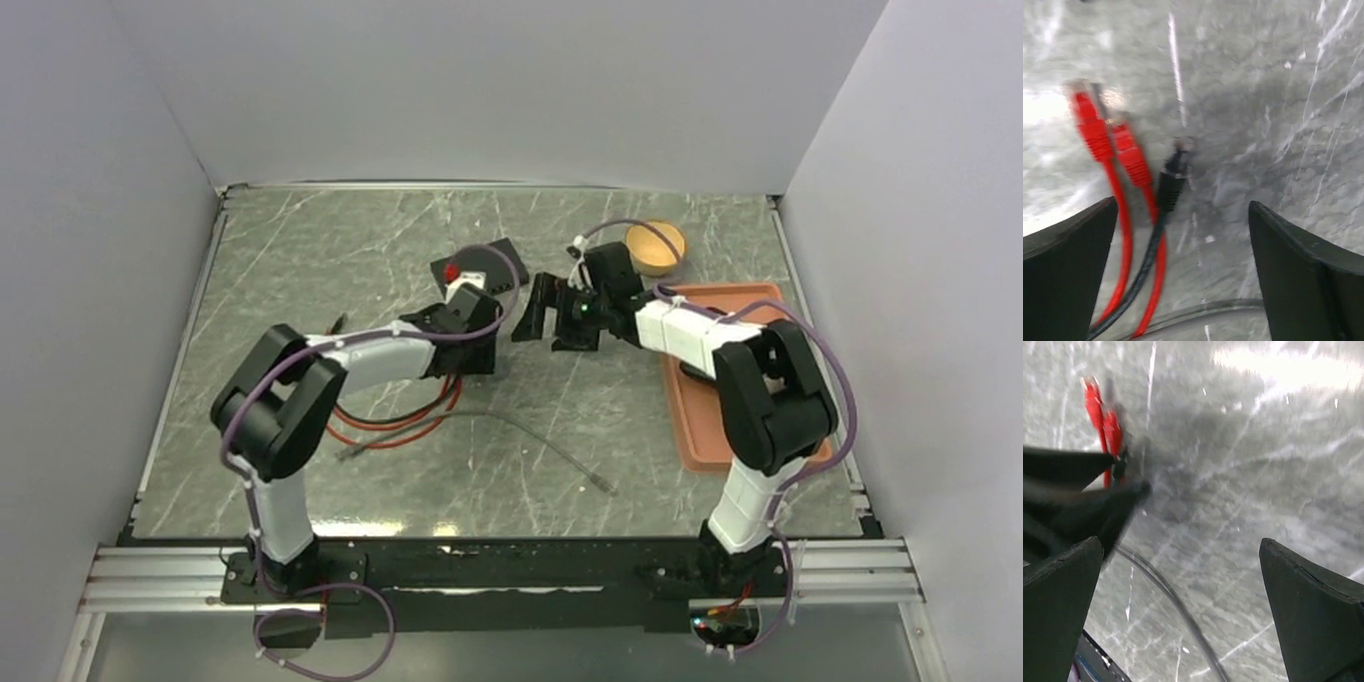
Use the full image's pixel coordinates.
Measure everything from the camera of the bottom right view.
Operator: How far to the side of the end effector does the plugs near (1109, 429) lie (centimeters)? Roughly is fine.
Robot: left by 6 cm
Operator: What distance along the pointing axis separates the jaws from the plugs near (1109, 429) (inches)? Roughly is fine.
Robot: approximately 5 in
